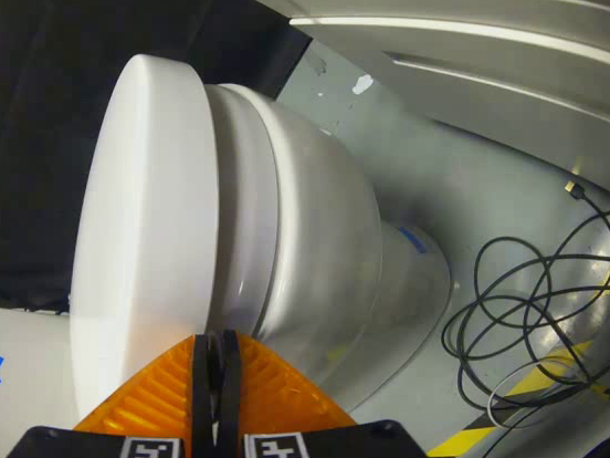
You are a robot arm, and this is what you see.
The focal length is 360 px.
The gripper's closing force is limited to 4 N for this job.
Which has the larger distance to the camera, the point at (368,221) or the bowl at (316,238)?
The point at (368,221)
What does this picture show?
A gripper with orange fingers is in front of a white toilet on a grey floor, with a loose black cable and yellow-and-black tape nearby.
Please report the distance between the lens and the point at (411,218). A rough figure will do. Say it as you would aloud.
Fifty-five centimetres
Work out how far the point at (199,170) is from the bowl at (316,238). A rough figure will do. Say it as you would aloud.
Six centimetres
From this vantage point, how far off is the point at (123,417)? A rough figure will do. Say it as you would aloud.
Eight centimetres
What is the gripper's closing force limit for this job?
The closing force limit is 4 N.
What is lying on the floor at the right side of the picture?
A tangled black cable
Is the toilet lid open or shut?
Shut
